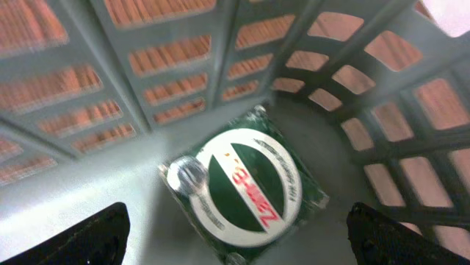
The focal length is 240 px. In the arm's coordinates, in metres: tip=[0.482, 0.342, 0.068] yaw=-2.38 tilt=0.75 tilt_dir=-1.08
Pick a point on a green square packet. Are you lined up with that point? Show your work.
Green square packet: pixel (246, 180)
Going straight down, the gripper lands at: (223, 213)
Gap right in the image ≈ 0.012 m
Gap up in the image ≈ 0.017 m
Image right, in the arm's axes = (cos(yaw), sin(yaw)) = (cos(-2.38), sin(-2.38)) = (-0.724, -0.690)
Image up, in the arm's axes = (-sin(yaw), cos(yaw)) = (0.690, -0.724)
Move = gap right × image right + gap up × image up = 0.012 × (-0.724, -0.690) + 0.017 × (0.690, -0.724) = (0.003, -0.021) m
Goal = tip + move = (0.482, 0.342) + (0.003, -0.021) = (0.485, 0.321) m
Distance to move = √(0.003² + (-0.021)²) = 0.021 m
Lined up (within 0.02 m)? 0.021 ≥ 0.02, so no
